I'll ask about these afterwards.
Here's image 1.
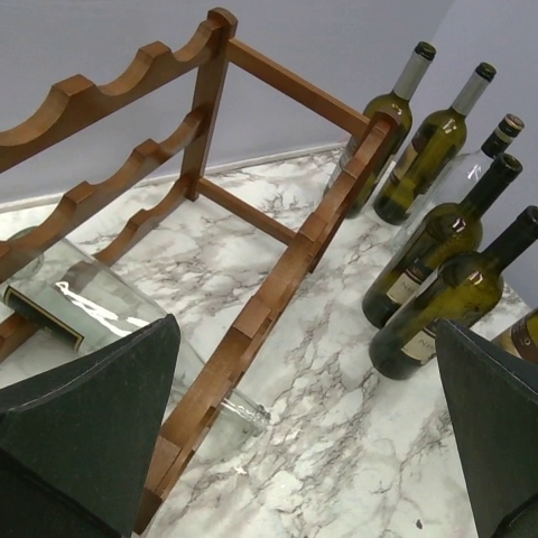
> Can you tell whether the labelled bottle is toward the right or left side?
right
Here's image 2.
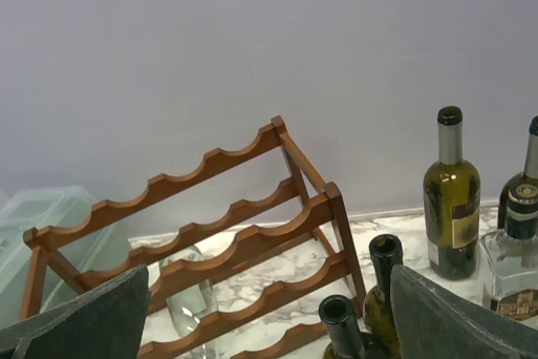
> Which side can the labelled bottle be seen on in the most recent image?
right
